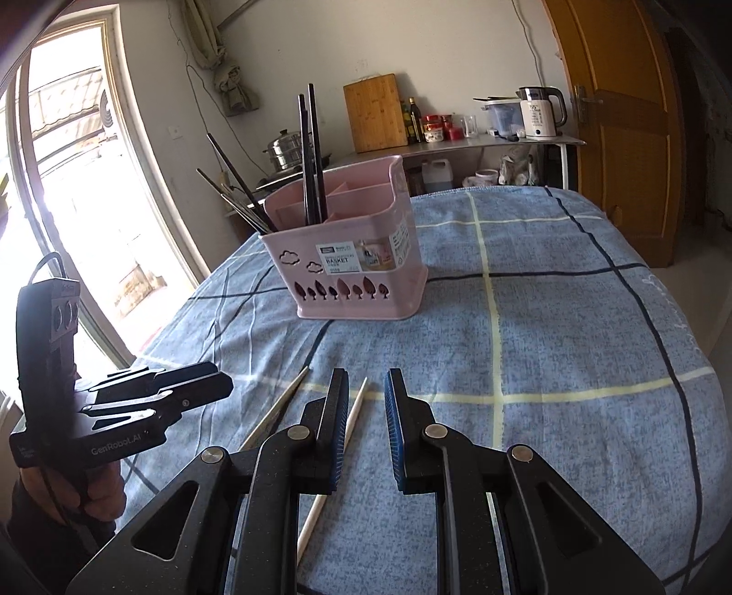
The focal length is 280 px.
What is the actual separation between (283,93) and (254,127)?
0.994 feet

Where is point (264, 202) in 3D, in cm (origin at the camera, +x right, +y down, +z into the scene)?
(-11.1, -11.7, 28.6)

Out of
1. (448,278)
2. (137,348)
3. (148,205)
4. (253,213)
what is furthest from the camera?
(137,348)

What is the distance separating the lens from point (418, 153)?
105.3cm

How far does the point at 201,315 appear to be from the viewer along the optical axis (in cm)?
41.2

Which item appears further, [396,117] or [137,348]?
[137,348]

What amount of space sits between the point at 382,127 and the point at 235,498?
1.617m

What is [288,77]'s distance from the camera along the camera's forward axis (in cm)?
123.5

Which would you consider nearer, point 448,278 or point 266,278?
point 448,278

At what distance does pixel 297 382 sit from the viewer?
0.241m

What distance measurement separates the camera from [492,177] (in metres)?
1.248

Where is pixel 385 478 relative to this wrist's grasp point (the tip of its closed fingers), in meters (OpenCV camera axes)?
(0.012, 0.071, 0.025)

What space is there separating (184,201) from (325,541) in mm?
1522

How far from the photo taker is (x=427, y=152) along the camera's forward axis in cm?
103.8

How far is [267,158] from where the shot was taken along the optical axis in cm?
162.5

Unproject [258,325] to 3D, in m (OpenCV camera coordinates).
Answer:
(-0.129, 0.022, 0.328)

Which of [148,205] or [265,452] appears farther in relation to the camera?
[148,205]

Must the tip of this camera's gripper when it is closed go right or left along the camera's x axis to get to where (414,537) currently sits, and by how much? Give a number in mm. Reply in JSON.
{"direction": "right", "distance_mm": 27}

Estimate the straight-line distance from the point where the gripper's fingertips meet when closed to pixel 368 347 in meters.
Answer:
0.124

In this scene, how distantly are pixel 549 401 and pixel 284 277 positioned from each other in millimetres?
275

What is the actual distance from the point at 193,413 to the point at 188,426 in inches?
0.66

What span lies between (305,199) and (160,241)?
4.948ft

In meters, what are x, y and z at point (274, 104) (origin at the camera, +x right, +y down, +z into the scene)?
(-0.560, -1.274, 1.362)

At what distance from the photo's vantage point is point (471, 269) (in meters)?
0.300

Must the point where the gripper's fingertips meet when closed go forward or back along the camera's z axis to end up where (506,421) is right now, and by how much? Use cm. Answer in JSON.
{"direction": "forward", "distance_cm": 2.8}

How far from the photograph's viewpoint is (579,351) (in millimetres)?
171

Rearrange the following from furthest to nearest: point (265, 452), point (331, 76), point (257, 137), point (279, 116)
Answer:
point (257, 137), point (279, 116), point (331, 76), point (265, 452)
